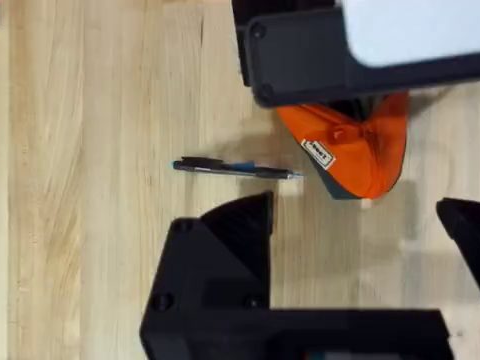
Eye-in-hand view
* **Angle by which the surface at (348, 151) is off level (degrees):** 52
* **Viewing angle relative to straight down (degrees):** 10
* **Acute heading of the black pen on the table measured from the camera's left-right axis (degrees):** 5
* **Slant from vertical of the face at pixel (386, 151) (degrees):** 47
